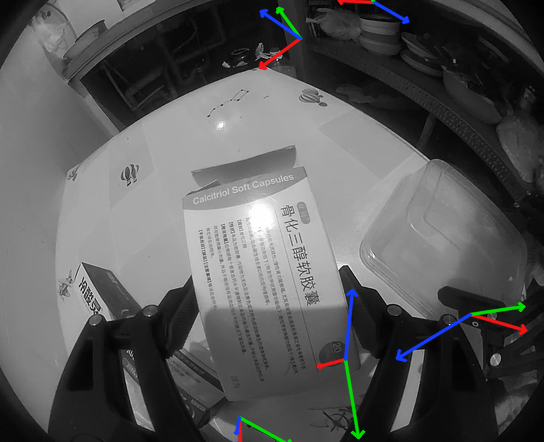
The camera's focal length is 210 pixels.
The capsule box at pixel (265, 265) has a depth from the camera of 9.6 cm.
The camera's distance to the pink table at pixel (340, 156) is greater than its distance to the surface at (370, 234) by 4.2 cm.
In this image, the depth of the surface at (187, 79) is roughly 103.2 cm.
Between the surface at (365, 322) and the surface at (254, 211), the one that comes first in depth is the surface at (365, 322).
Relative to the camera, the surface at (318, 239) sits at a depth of 9.9 cm.
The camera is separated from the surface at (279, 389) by 7.5 cm.
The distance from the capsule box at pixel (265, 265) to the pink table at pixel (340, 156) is 15.7 cm.
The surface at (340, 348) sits 8.1 cm from the camera.
